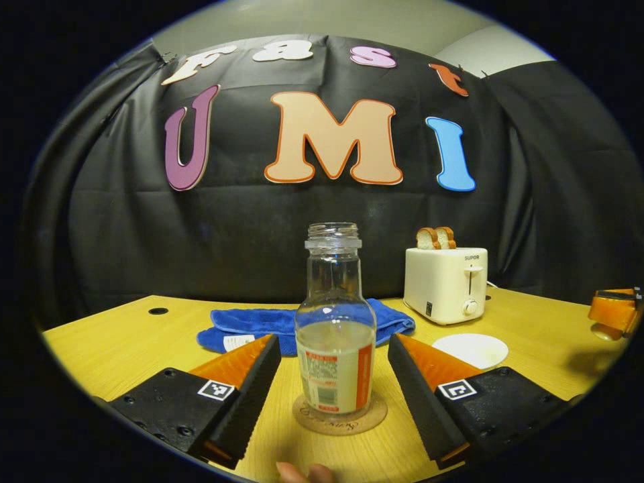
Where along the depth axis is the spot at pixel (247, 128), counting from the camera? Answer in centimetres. approximately 45.3 centimetres
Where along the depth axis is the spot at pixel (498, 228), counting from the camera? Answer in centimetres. approximately 50.7 centimetres
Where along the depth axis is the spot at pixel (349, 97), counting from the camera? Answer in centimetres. approximately 47.2 centimetres
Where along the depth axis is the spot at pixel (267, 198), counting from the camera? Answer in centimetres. approximately 48.0 centimetres
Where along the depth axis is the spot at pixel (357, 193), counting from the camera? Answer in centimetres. approximately 49.4 centimetres
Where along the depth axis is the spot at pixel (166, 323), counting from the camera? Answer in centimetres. approximately 32.5 centimetres
